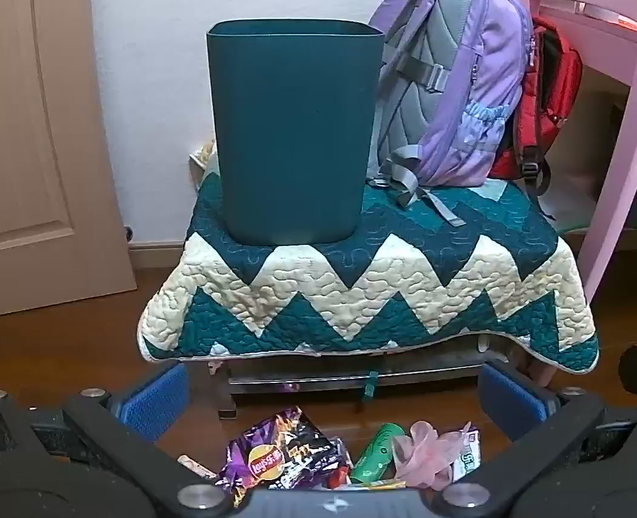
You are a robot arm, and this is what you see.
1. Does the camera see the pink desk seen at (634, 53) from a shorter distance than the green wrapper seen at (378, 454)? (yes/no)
Yes
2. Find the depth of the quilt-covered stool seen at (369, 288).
644 mm
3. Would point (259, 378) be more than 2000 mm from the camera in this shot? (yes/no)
No
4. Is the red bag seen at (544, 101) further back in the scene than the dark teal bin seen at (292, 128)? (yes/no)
Yes
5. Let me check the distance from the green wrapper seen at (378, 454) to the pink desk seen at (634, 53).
801 mm
